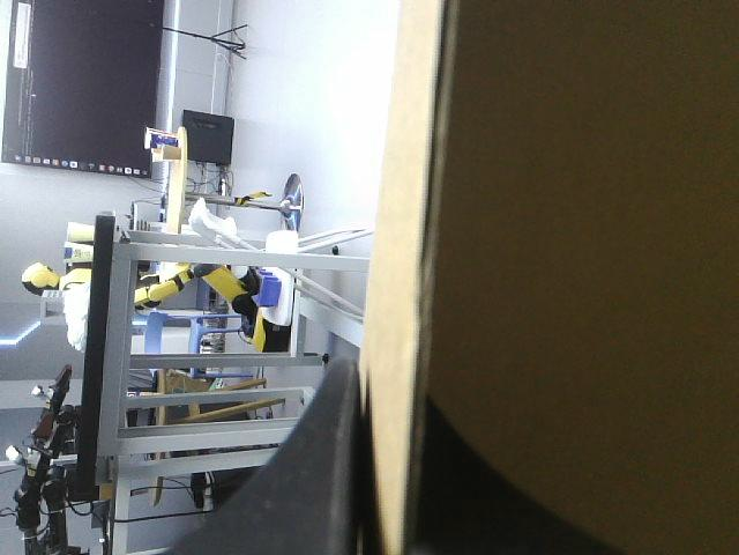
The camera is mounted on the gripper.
### What's the length of the vector from point (147, 50) to point (96, 154)? I need it in metres.
1.05

### Give the depth of point (147, 50) relative to the camera. I need it in metres.
5.23

### what is distance of point (17, 112) to the camera
I need it in metres.
4.83

### point (218, 179) further than 3.6 meters from cam
Return a boolean.
true

### For this image, determine the depth of point (218, 135). I need it in metres.
5.45

### Tell me the distance from the viewpoint to point (96, 154). I need it in metres.
5.12

